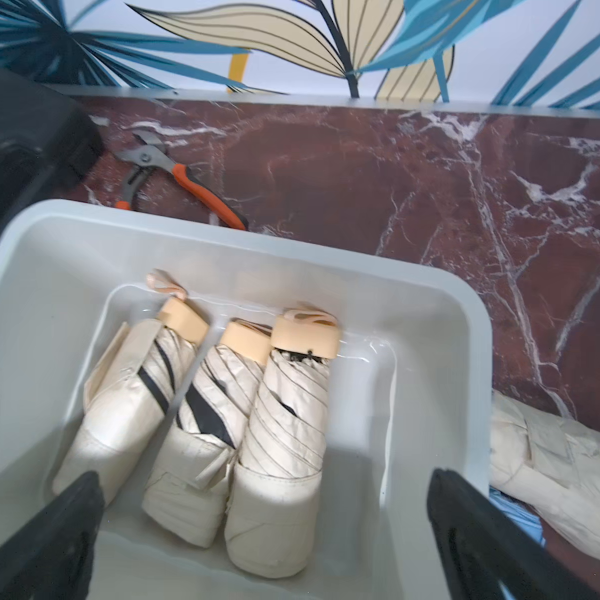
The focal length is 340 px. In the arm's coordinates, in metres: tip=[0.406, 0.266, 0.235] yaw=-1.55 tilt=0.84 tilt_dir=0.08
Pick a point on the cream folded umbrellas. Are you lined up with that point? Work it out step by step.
Cream folded umbrellas: pixel (283, 414)
Where the gripper would land if it went straight down: (281, 457)
Error right in the image ≈ 0.002 m
Error up in the image ≈ 0.027 m
Image right, in the arm's axes = (cos(yaw), sin(yaw)) = (cos(-1.55), sin(-1.55)) = (0.021, -1.000)
Image up, in the arm's axes = (-sin(yaw), cos(yaw)) = (1.000, 0.021)
Move = error right * image right + error up * image up = 0.002 * (0.021, -1.000) + 0.027 * (1.000, 0.021) = (0.027, -0.001) m
Target = tip + move = (0.406, 0.266) + (0.027, -0.001) = (0.433, 0.265) m
Distance to move = sqrt(0.027^2 + (-0.001)^2) = 0.027 m
Lined up (within 0.02 m)? 0.027 >= 0.02, so no
